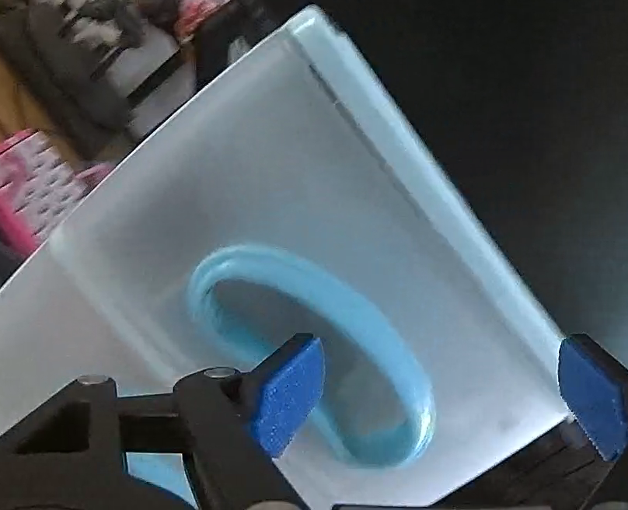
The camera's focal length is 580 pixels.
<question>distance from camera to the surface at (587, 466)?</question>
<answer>814 mm</answer>
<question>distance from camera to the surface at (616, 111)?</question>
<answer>451 mm</answer>
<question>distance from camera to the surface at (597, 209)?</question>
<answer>493 mm</answer>
